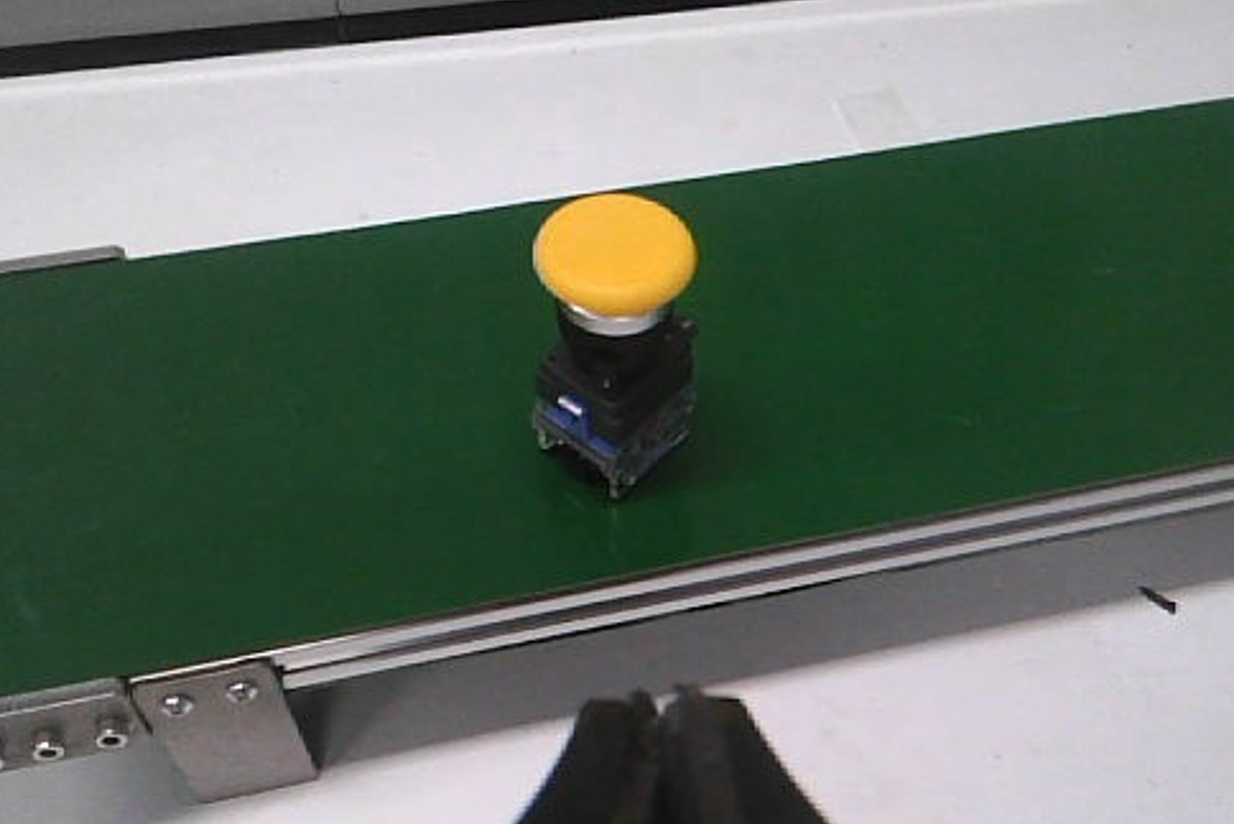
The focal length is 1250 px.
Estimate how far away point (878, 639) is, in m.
0.398
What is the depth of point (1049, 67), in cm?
57.8
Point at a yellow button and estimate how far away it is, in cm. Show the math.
Position in the image: (615, 256)
Edges: (534, 255), (697, 255)
Apparent size = 697 - 534 = 163 px
Real size ≈ 3.7 cm
Distance = focal length × real size / apparent size = 1250 × 3.7 / 163 = 28.4 cm
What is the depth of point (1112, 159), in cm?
43.2
